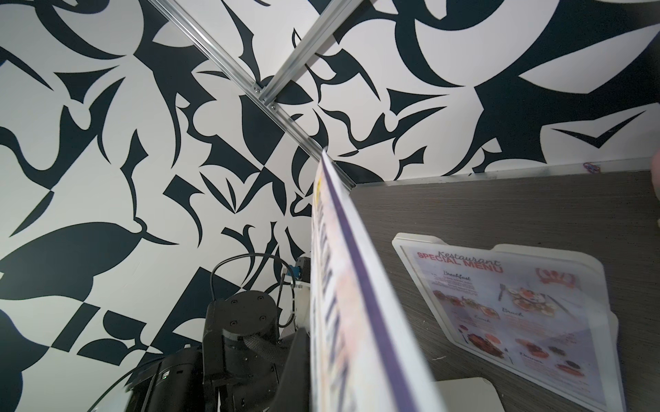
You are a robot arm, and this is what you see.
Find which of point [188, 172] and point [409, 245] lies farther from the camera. Point [188, 172], I'd say.
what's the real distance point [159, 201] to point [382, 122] Around 579 mm, point to point.
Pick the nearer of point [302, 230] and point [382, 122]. Point [382, 122], I think.
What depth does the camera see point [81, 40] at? 498 mm from the camera.
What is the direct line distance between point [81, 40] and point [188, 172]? Estimated: 323 mm.
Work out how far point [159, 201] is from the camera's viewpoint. Roughly 579 mm from the viewpoint.
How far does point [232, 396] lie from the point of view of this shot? That's 226 mm.
